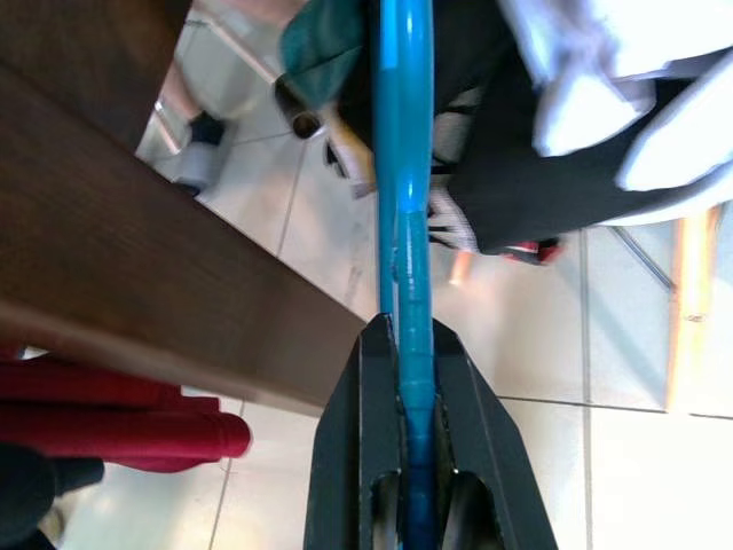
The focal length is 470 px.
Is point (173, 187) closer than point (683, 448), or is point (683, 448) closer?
point (173, 187)

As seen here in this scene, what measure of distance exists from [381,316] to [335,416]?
28 millimetres

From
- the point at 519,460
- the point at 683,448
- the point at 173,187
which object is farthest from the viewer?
the point at 683,448

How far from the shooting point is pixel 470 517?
0.219ft

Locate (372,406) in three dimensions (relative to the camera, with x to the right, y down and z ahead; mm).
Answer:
(1, 22, 74)

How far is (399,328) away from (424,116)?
0.138 ft

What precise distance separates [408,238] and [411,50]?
0.036m

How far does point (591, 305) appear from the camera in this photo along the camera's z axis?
0.646 m

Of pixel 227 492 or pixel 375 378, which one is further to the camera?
pixel 227 492

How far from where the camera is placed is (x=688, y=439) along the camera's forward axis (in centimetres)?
55.0

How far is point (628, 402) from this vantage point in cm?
59.0

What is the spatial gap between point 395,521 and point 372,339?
32 millimetres

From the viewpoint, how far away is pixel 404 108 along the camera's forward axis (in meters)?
0.088

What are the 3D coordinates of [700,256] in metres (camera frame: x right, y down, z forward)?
(0.416, -0.015, 0.578)

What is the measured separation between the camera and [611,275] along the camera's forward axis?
0.641m

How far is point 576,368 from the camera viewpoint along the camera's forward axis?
63.5cm

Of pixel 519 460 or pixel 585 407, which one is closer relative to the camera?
pixel 519 460

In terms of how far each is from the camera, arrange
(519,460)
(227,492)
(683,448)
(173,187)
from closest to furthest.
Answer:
(519,460) → (173,187) → (683,448) → (227,492)

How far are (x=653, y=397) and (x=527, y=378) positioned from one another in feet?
0.507

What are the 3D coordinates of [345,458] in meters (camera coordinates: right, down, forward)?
(-0.003, 0.028, 0.068)

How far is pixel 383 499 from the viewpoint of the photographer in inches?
2.56

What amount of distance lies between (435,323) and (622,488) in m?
0.618

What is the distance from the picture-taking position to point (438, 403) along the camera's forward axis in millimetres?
76
